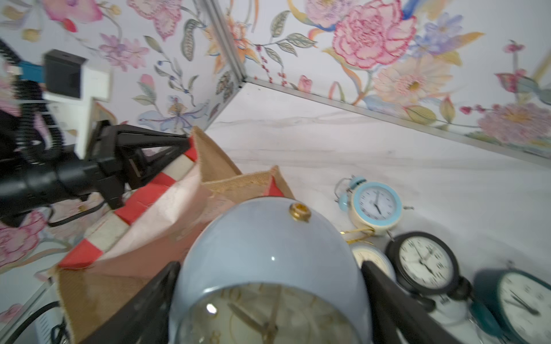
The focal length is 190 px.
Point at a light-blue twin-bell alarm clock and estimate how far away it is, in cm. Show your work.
Pixel: (372, 202)
Opposite edges: (355, 226), (385, 184)
Size in the image = √((385 − 355)² + (226 − 184)²) = 52 px
True size ≈ 8.8 cm
Depth = focal length × true size / size in the image = 190 × 8.8 / 52 = 32.2 cm
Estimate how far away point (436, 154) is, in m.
0.40
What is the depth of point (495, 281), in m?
0.25
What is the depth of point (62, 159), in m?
0.20
